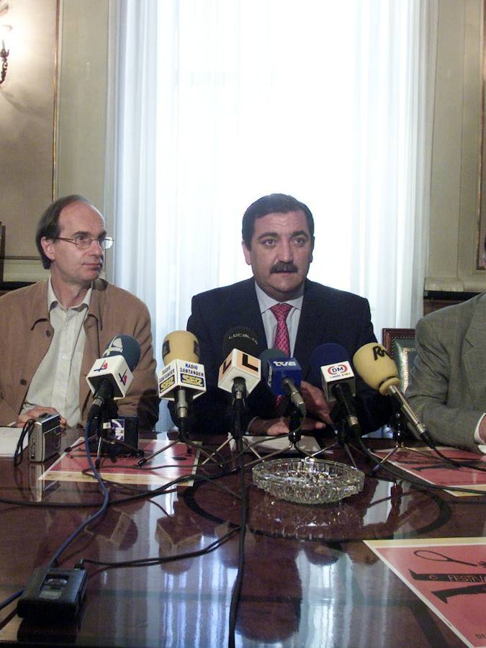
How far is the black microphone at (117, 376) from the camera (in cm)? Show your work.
Opposite edges: (129, 334), (91, 416)
True size across the line of sight: about 18.3 cm
Size in the image = sqrt((129 - 91)^2 + (416 - 334)^2) = 90 px
Focal length: about 640 px
Depth = focal length * true size / size in the image = 640 * 18.3 / 90 = 130.1 cm
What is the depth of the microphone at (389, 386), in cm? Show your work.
Opposite edges: (361, 347), (427, 440)
True size across the line of sight: about 24.1 cm
Size in the image = sqrt((427 - 361)^2 + (440 - 347)^2) = 114 px
Depth = focal length * true size / size in the image = 640 * 24.1 / 114 = 135.3 cm
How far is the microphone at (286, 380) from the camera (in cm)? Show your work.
Opposite edges: (276, 349), (285, 417)
True size across the line of sight: about 14.3 cm
Size in the image = sqrt((285 - 276)^2 + (417 - 349)^2) = 69 px
Depth = focal length * true size / size in the image = 640 * 14.3 / 69 = 132.6 cm
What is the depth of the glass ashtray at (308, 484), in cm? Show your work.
Opposite edges: (252, 481), (364, 481)
True size across the line of sight: about 20.2 cm
Size in the image = 364 - 252 = 112 px
Depth = focal length * true size / size in the image = 640 * 20.2 / 112 = 115.4 cm
